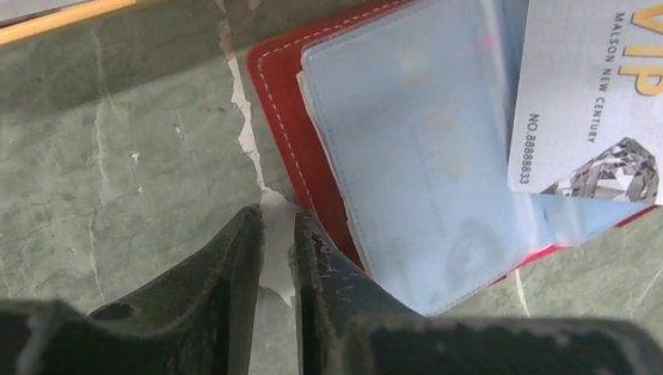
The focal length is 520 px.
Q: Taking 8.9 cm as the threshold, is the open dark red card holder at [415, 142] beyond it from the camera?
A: yes
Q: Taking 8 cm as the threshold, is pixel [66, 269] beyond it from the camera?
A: yes
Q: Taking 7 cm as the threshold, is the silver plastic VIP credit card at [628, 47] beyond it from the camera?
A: yes
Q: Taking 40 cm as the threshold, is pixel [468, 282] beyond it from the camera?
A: no
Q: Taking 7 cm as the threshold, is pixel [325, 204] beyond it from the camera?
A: yes
